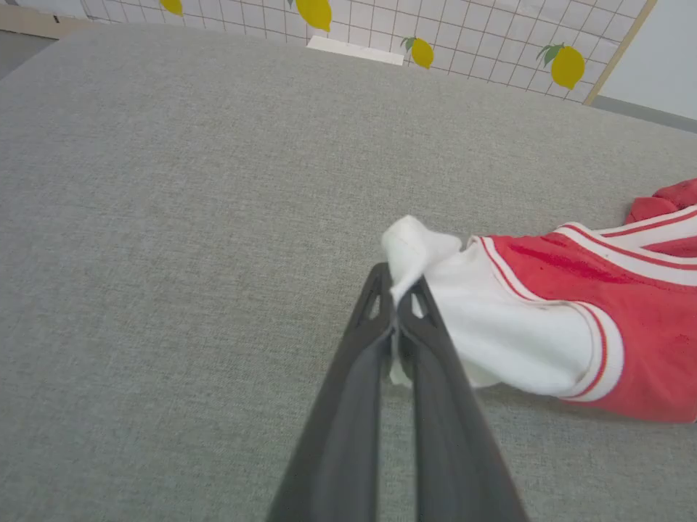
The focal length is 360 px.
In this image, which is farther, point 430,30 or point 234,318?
point 430,30

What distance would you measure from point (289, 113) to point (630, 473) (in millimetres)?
316

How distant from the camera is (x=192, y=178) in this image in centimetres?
23.8

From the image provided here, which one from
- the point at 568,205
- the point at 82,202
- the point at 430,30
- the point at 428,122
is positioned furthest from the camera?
the point at 430,30

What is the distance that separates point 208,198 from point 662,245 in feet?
0.951

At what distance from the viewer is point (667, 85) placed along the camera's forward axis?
875 millimetres

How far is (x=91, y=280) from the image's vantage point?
197 mm

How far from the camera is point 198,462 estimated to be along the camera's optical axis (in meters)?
0.158

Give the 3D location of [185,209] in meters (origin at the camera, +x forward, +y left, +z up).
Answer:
(0.224, 0.099, 0.032)

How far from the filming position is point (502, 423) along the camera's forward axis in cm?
16.9

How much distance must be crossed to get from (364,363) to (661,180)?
35.2cm

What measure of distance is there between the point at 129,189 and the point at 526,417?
26.5 centimetres

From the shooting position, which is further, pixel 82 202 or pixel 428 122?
pixel 428 122

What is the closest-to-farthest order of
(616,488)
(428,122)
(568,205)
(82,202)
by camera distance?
(616,488)
(82,202)
(568,205)
(428,122)

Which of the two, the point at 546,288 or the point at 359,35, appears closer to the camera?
the point at 546,288

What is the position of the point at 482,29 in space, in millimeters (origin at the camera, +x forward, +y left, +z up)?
(722, -290, 508)

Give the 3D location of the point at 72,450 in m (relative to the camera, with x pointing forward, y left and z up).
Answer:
(0.159, 0.118, -0.081)

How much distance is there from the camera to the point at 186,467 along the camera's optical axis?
157mm

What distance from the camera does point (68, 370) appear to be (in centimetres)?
17.4

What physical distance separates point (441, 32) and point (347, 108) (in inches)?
24.63

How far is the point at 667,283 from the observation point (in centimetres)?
18.6

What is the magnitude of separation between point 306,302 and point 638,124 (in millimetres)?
408

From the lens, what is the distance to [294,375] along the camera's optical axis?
176 mm
